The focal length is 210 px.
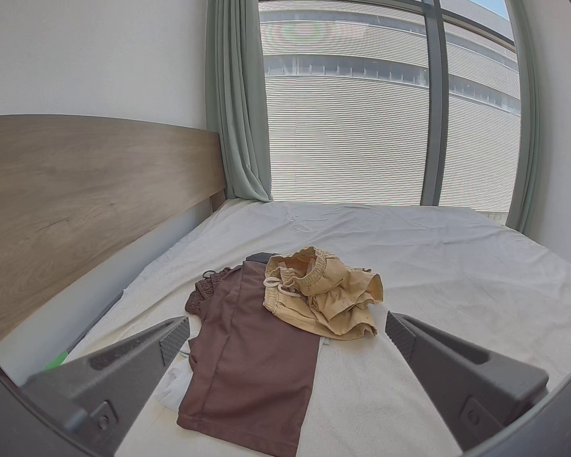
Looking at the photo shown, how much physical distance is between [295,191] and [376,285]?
3.758 ft

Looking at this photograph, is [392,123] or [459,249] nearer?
[459,249]

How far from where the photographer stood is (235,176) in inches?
53.01

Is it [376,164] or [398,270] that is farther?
[376,164]

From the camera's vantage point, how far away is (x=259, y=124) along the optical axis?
1264 mm

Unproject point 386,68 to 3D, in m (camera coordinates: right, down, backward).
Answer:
(0.771, -1.194, -1.224)

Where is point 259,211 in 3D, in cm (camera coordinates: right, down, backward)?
(-15.4, -9.7, -122.5)

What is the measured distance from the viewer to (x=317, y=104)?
1334 millimetres

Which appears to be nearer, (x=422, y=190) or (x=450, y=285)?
(x=450, y=285)

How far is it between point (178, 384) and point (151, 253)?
1.898 ft

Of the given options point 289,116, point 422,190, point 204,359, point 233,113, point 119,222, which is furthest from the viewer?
point 422,190

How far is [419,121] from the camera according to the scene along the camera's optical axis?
4.454ft

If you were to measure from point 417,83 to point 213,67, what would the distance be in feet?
5.036

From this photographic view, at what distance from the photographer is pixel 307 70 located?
1.253 meters

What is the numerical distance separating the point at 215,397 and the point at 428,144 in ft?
6.364

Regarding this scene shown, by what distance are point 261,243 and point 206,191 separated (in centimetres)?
56.1

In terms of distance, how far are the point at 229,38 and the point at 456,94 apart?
1.735 m

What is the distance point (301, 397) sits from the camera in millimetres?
289

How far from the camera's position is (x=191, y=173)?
973 mm

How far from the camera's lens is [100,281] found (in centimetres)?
47.3

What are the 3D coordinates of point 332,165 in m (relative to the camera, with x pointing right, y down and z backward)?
(0.350, -0.464, -1.486)

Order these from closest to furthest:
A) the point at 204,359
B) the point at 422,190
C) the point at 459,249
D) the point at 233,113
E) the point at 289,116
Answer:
1. the point at 204,359
2. the point at 459,249
3. the point at 233,113
4. the point at 289,116
5. the point at 422,190

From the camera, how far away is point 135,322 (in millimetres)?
405
